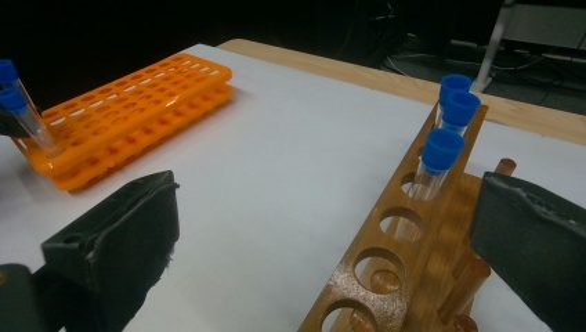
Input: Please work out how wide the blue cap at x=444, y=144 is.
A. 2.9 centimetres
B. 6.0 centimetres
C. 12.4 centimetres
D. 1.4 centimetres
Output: D
